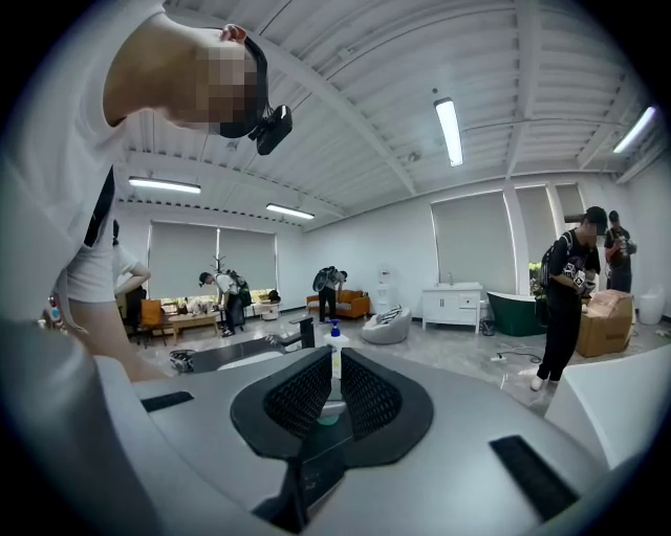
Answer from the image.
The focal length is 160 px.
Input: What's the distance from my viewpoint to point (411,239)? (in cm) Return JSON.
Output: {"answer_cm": 319}
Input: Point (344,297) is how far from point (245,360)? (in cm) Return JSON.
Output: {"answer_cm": 328}
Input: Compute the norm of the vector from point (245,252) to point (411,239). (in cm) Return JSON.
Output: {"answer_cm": 415}
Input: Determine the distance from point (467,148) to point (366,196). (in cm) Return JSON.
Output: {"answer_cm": 217}
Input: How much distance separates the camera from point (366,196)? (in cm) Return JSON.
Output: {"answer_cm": 336}
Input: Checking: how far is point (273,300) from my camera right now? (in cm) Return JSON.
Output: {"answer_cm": 428}
